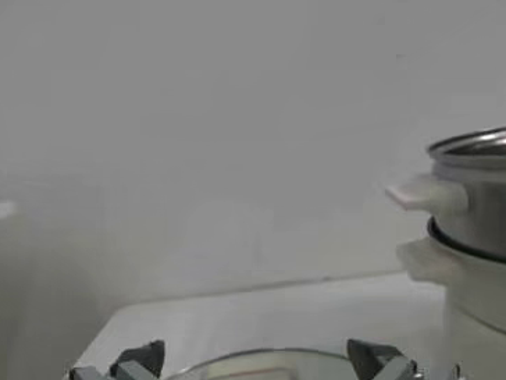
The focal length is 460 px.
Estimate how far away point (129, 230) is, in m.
0.75
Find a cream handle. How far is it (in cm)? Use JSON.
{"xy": [431, 194], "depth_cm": 34.5}
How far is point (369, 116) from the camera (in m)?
0.67
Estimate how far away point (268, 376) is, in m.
0.49
